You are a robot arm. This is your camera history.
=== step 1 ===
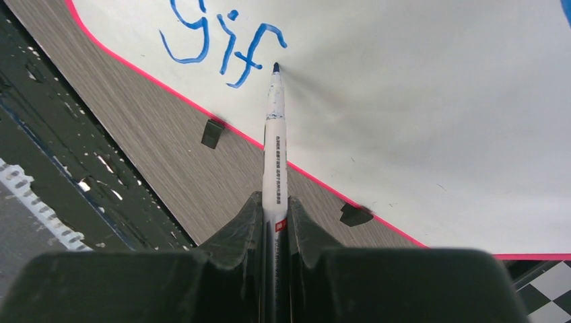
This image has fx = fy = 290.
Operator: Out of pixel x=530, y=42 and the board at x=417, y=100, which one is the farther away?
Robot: The board at x=417, y=100.
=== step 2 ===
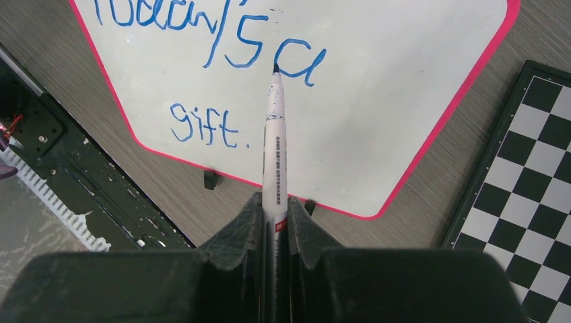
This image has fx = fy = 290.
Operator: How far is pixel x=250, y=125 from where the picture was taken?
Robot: 31.4 cm.
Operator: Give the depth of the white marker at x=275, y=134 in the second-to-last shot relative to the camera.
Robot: 12.7 cm.
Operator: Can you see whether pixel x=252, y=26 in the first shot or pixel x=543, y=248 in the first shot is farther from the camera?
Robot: Pixel x=543, y=248 in the first shot.
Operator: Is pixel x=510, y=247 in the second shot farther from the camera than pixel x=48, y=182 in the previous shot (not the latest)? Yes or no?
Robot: Yes.
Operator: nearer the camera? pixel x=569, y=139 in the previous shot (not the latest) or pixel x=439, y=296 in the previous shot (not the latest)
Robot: Pixel x=439, y=296 in the previous shot (not the latest).
